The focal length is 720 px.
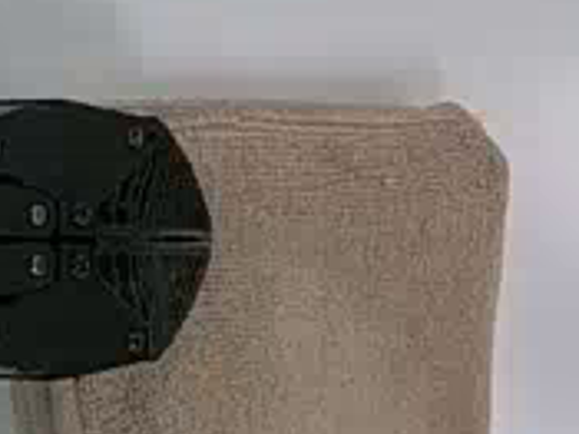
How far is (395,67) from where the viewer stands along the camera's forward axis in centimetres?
26.8

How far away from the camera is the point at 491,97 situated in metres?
0.310

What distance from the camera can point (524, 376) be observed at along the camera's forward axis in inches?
14.06

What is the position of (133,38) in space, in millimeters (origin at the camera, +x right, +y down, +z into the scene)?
(-39, -47, 201)

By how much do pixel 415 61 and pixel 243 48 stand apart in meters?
0.080

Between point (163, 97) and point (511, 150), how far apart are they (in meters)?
0.180

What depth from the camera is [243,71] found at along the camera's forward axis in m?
0.225

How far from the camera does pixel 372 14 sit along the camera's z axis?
0.257m

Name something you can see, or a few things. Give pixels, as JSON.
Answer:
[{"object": "towel", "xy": [309, 342]}]

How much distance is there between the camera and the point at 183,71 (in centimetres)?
21.2

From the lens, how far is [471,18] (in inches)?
11.58

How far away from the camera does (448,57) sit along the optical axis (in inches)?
11.31

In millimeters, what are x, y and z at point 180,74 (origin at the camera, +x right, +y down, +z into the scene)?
(-29, -39, 211)
